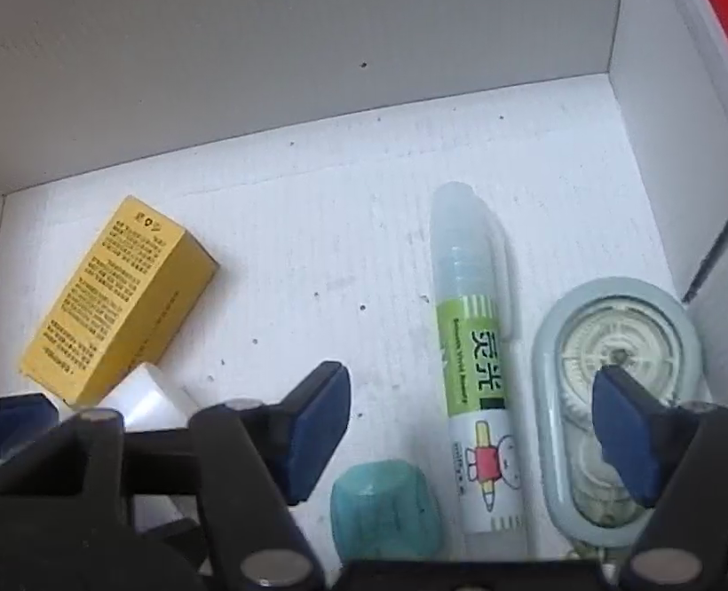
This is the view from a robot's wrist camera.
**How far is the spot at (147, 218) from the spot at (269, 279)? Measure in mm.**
Roughly 47 mm.

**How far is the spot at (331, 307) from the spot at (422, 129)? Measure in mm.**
Roughly 75 mm.

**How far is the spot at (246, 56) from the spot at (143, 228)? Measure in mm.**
Roughly 68 mm.

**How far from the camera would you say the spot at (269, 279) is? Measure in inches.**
9.1 in from the camera.

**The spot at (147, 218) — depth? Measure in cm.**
It's roughly 21.3 cm from the lens.

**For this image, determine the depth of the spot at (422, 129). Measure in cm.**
Close to 24.1 cm.

